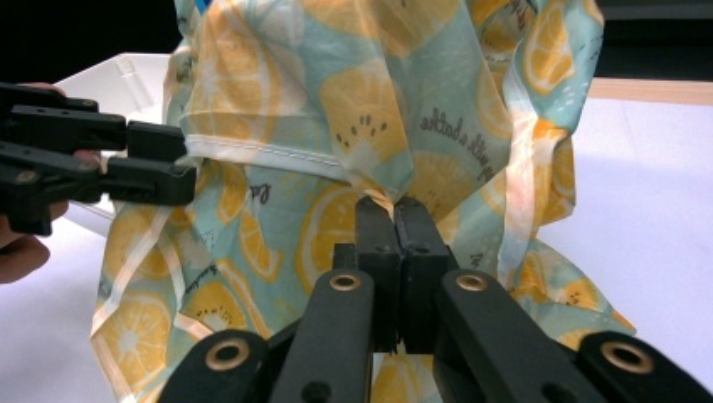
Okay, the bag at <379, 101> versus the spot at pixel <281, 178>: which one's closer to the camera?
bag at <379, 101>
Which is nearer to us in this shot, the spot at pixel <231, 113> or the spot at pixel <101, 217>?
spot at pixel <231, 113>
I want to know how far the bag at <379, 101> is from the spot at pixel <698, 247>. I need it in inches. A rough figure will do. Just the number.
10
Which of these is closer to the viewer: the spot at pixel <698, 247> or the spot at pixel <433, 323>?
spot at pixel <433, 323>
